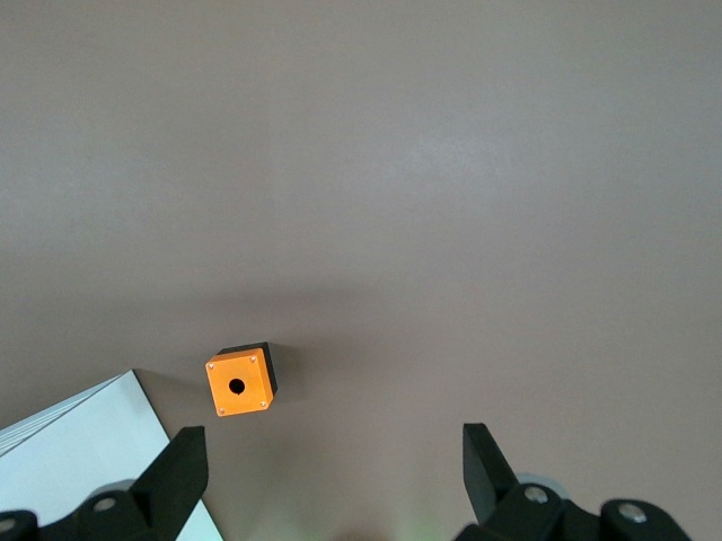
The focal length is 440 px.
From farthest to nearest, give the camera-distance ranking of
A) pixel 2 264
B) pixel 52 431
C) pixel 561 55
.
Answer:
pixel 2 264 > pixel 561 55 > pixel 52 431

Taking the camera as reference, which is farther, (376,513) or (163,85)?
(376,513)

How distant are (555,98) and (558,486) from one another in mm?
567

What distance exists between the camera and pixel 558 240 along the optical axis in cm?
60.8

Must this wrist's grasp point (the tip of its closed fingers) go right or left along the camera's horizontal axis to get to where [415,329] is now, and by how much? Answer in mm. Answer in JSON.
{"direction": "right", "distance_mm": 86}

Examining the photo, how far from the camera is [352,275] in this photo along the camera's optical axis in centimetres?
62.2

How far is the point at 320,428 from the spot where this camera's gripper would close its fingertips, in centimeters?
52.8

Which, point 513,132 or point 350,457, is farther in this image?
point 350,457

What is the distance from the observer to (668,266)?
0.609 meters

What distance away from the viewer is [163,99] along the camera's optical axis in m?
0.594

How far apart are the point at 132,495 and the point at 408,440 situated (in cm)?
59.3

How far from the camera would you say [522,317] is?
62.5 centimetres

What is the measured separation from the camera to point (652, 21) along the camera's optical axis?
563 millimetres

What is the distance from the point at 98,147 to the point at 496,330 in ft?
2.036

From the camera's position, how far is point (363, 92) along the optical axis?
1.921 ft

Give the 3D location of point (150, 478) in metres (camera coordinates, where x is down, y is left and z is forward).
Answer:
(0.055, 0.056, 0.115)

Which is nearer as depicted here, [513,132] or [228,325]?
[513,132]

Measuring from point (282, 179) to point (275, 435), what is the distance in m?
0.382

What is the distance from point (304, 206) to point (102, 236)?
11.66 inches

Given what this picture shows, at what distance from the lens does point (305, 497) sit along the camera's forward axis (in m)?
0.676

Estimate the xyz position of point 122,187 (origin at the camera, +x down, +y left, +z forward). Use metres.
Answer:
(-0.120, 0.341, 0.613)

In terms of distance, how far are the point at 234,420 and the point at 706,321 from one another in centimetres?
70.6

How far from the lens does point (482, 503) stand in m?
0.127

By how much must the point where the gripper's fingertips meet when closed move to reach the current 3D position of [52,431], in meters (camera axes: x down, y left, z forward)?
(0.113, 0.327, 0.306)

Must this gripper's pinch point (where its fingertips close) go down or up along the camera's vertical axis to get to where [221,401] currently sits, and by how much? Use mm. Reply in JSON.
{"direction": "down", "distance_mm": 117}

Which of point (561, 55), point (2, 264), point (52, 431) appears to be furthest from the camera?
point (2, 264)

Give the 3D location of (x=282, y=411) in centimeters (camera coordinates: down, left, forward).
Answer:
(21.0, 12.2, 65.6)
